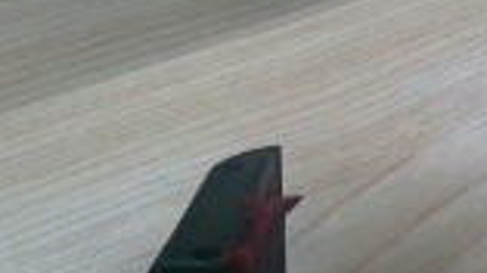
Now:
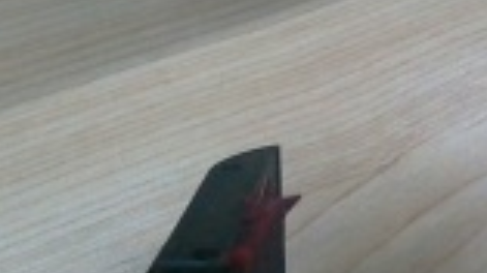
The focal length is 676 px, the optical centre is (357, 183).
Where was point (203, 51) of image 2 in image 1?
[217, 50]
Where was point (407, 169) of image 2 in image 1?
[419, 167]
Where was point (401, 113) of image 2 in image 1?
[413, 112]
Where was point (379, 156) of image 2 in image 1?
[392, 154]
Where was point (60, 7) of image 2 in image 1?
[76, 6]
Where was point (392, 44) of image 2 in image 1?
[404, 45]
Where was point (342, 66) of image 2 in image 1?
[355, 66]
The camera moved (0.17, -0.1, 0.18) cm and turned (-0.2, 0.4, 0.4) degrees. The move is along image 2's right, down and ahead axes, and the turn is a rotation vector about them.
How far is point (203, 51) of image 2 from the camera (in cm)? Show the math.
Match in image 1: (217, 50)
Lens distortion: small
With the camera's turn undone = (217, 50) rotated by (0.2, -0.4, -0.4) degrees = (211, 48)
Shift in x = 211 − 203 = 8 px, too small to triangulate
Estimated depth ≈ 16.3 cm
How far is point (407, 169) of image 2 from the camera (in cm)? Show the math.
Match in image 1: (419, 167)
Lens distortion: small
With the camera's turn undone = (419, 167) rotated by (0.2, -0.4, -0.4) degrees = (414, 164)
Shift in x = 414 − 407 = 7 px, too small to triangulate
Estimated depth ≈ 14.7 cm
